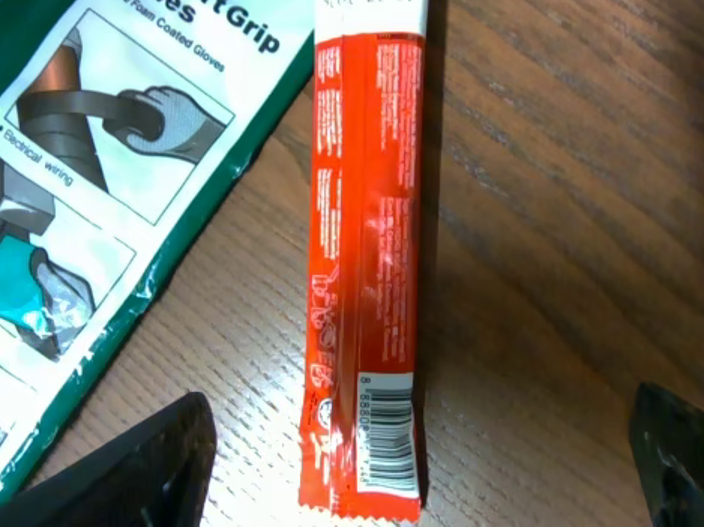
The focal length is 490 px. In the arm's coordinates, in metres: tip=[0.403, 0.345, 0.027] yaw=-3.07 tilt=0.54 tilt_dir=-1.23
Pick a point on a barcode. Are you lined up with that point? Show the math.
Barcode: at (385, 413)
Where the gripper would land: (432, 400)
Gap right in the picture ≈ -0.010 m
Gap up in the picture ≈ -0.002 m
Picture right, in the arm's axes = (cos(yaw), sin(yaw)) = (cos(-3.07), sin(-3.07)) = (-0.997, -0.072)
Picture up, in the arm's axes = (-sin(yaw), cos(yaw)) = (0.072, -0.997)
Move = gap right × picture right + gap up × picture up = -0.010 × (-0.997, -0.072) + (-0.002) × (0.072, -0.997) = (0.010, 0.003) m
Target = tip + move = (0.403, 0.345) + (0.010, 0.003) = (0.413, 0.348) m
Length of the move = √(0.010² + 0.003²) = 0.010 m
Lined up (within 0.02 m)? 0.010 < 0.02, so yes
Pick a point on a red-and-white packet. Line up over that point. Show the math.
Red-and-white packet: at (359, 469)
Where the gripper would land: (432, 400)
Gap right in the picture ≈ -0.017 m
Gap up in the picture ≈ -0.017 m
Picture right, in the arm's axes = (cos(yaw), sin(yaw)) = (cos(-3.07), sin(-3.07)) = (-0.997, -0.072)
Picture up, in the arm's axes = (-sin(yaw), cos(yaw)) = (0.072, -0.997)
Move = gap right × picture right + gap up × picture up = -0.017 × (-0.997, -0.072) + (-0.017) × (0.072, -0.997) = (0.016, 0.018) m
Target = tip + move = (0.403, 0.345) + (0.016, 0.018) = (0.419, 0.363) m
Length of the move = √(0.016² + 0.018²) = 0.024 m
Lined up before moving (within 0.02 m)? 0.024 ≥ 0.02, so no
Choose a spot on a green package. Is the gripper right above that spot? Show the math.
Green package: at (119, 90)
Where the gripper would land: (432, 400)
Gap right in the picture ≈ -0.083 m
Gap up in the picture ≈ 0.081 m
Picture right, in the arm's axes = (cos(yaw), sin(yaw)) = (cos(-3.07), sin(-3.07)) = (-0.997, -0.072)
Picture up, in the arm's axes = (-sin(yaw), cos(yaw)) = (0.072, -0.997)
Move = gap right × picture right + gap up × picture up = -0.083 × (-0.997, -0.072) + 0.081 × (0.072, -0.997) = (0.089, -0.075) m
Target = tip + move = (0.403, 0.345) + (0.089, -0.075) = (0.492, 0.270) m
Length of the move = √(0.089² + (-0.075)²) = 0.116 m
Lined up (within 0.02 m)? 0.116 ≥ 0.02, so no
